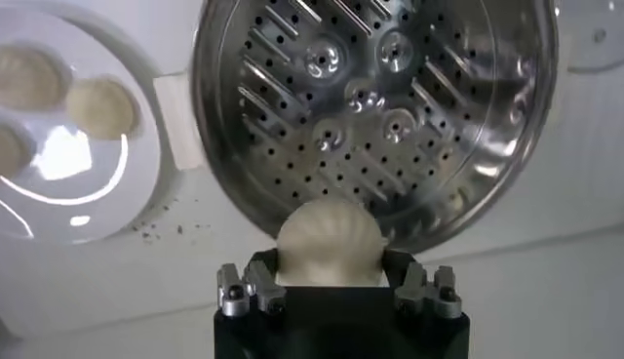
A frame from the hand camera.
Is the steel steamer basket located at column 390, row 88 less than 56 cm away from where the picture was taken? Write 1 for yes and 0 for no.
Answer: 1
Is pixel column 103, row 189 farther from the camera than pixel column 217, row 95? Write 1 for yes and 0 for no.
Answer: 1
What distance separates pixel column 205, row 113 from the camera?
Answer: Its depth is about 25.6 cm.
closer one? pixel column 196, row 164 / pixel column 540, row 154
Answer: Pixel column 196, row 164 is the nearer one.
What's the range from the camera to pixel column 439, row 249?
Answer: Estimated at 56.8 cm.
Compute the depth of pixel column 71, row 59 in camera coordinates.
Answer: Around 40.1 cm.
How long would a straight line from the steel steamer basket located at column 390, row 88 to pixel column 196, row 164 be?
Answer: They're about 19.4 cm apart.
